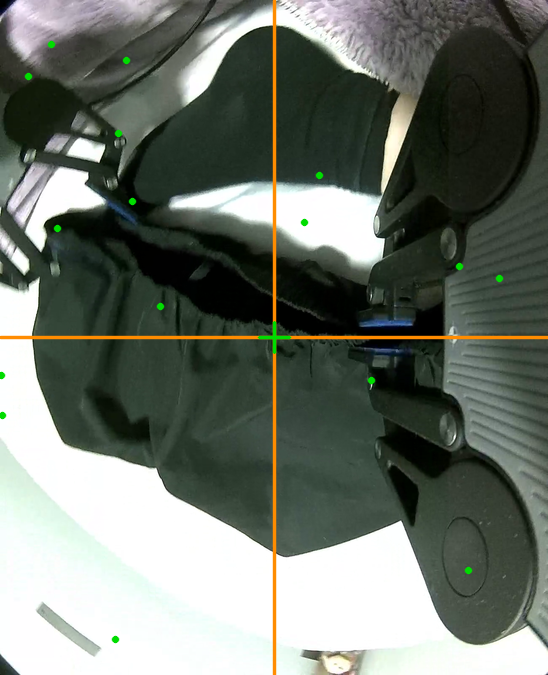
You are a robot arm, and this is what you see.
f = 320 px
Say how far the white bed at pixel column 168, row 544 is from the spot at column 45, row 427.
Approximately 315 millimetres.
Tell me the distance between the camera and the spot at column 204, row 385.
196 millimetres or so.
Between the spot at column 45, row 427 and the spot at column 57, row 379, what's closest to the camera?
It looks like the spot at column 57, row 379 is nearer.
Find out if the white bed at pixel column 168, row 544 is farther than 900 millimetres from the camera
No.
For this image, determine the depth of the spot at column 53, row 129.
The depth is 99 millimetres.
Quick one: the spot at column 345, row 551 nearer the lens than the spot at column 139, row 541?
Yes.
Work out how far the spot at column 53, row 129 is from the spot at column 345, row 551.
They're about 421 millimetres apart.
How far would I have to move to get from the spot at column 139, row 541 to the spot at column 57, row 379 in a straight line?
528 millimetres
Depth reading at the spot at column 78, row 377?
It's 224 millimetres away.
